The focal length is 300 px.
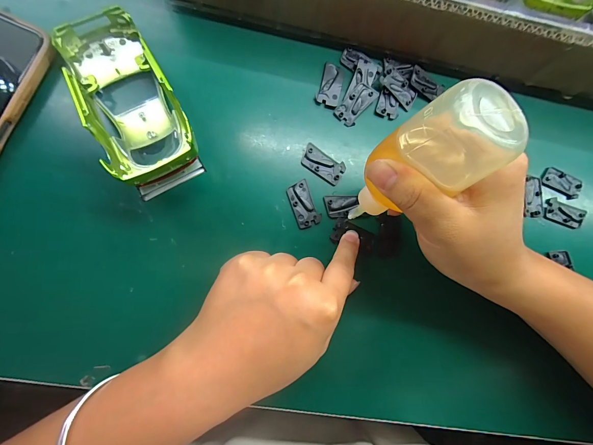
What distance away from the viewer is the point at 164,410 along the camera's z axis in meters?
0.151

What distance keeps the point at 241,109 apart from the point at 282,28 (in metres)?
0.070

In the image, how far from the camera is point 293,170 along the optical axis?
0.223m

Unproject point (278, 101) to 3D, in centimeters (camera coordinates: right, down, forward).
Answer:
(-1.4, -9.3, 23.0)

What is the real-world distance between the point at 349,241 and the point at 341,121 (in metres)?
0.094

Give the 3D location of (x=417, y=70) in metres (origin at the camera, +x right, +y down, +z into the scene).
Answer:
(0.096, -0.121, 0.238)

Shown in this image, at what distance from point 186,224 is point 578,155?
12.78 inches

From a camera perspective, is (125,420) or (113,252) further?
(113,252)

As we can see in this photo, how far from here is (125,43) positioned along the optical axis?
8.63 inches

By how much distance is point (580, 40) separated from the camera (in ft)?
0.680

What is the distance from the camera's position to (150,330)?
0.199 metres

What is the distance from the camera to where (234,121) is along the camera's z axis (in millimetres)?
225

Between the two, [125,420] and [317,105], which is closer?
[125,420]

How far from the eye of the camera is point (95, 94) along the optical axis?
20.6 centimetres

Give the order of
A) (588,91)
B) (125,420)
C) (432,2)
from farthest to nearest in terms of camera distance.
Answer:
(588,91), (432,2), (125,420)

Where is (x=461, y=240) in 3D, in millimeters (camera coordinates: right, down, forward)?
(82, 9, 149)

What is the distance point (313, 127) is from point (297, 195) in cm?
5.5

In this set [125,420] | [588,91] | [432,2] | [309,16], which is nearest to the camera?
[125,420]

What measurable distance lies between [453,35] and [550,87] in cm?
9.9

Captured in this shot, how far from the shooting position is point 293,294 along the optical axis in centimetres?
15.9

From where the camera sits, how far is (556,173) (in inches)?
9.67

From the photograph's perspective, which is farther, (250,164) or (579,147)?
(579,147)

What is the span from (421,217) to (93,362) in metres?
0.223
